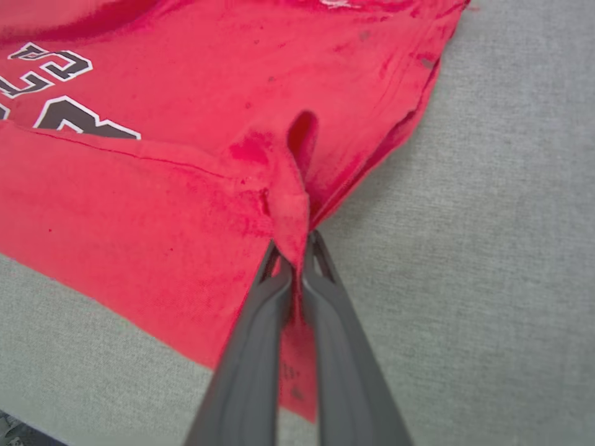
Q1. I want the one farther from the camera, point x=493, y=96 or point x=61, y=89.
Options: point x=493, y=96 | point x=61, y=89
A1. point x=61, y=89

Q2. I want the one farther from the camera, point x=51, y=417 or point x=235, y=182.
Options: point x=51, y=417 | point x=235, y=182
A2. point x=51, y=417

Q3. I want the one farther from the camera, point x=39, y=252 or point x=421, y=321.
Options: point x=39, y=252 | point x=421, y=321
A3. point x=39, y=252

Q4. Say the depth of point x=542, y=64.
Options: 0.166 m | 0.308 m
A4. 0.166 m

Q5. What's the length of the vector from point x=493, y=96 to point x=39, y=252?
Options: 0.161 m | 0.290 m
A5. 0.290 m

